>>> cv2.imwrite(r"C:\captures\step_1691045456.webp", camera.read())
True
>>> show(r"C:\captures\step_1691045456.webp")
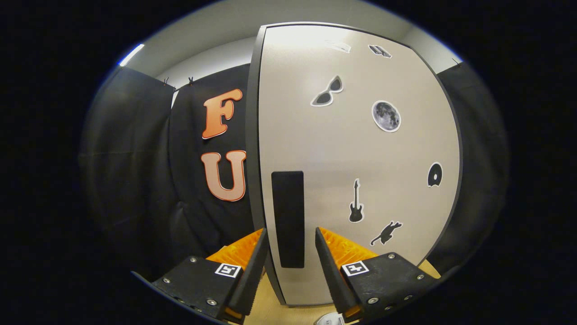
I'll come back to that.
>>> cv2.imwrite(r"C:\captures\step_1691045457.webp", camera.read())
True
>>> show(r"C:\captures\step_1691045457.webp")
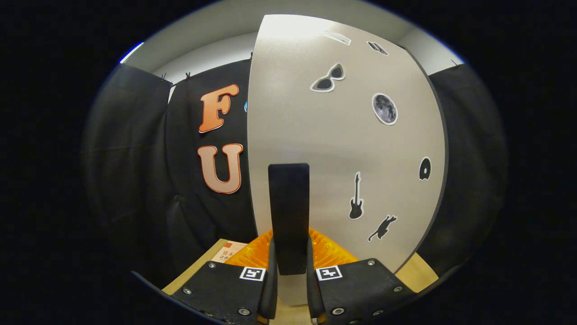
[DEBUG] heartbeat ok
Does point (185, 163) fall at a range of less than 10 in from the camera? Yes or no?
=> No
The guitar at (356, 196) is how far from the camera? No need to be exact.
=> 7 in
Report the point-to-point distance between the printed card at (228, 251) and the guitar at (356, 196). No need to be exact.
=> 21 in
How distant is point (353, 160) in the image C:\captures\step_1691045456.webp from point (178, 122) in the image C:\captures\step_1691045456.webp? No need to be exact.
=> 40 in
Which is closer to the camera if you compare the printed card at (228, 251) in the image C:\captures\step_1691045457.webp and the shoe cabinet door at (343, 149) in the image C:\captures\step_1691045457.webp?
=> The shoe cabinet door
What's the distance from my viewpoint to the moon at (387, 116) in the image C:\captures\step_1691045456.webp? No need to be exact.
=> 6 in
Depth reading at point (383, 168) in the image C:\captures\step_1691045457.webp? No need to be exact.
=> 7 in
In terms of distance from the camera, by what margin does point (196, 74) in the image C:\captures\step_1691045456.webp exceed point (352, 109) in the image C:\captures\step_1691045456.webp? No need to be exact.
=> 23 in
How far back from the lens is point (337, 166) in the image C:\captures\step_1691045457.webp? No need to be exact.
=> 7 in
